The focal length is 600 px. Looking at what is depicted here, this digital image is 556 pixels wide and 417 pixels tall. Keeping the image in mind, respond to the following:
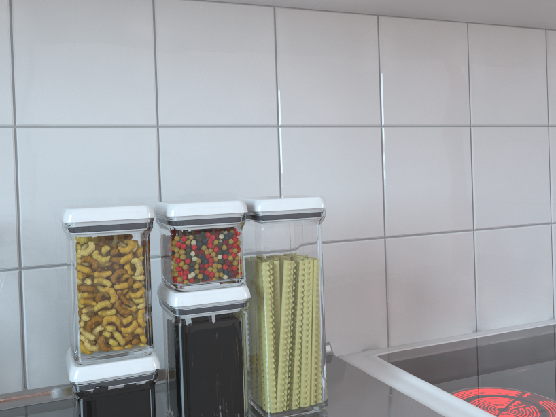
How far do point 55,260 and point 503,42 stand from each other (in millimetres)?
852

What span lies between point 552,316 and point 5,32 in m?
1.05

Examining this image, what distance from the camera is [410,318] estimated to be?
1.03 meters

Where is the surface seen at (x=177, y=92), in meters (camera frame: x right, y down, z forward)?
(-0.14, -0.17, 0.86)

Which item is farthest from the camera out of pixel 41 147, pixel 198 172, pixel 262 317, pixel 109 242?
pixel 198 172

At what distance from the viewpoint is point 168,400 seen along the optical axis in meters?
0.72

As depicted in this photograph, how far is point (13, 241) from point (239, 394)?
1.17ft

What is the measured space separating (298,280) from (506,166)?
58 centimetres

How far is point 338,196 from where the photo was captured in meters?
0.97

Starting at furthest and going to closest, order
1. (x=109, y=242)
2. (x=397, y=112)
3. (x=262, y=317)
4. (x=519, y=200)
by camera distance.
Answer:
(x=519, y=200), (x=397, y=112), (x=262, y=317), (x=109, y=242)

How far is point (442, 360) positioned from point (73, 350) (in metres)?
0.55

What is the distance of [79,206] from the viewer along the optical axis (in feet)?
2.23

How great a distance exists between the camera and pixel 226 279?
2.24 feet

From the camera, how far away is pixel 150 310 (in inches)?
25.8

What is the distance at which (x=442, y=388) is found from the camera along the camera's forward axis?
2.64 ft

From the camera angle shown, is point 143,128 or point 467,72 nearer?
point 143,128

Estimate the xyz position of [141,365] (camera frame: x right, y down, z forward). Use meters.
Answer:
(-0.14, 0.17, 0.65)

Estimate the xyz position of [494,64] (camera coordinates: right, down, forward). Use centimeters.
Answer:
(40, -26, 109)

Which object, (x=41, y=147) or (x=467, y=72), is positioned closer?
(x=41, y=147)

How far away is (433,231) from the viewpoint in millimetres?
1048

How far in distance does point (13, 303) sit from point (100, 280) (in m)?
0.23

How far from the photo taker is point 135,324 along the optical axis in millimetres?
647

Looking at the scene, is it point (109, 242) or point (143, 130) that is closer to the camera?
point (109, 242)
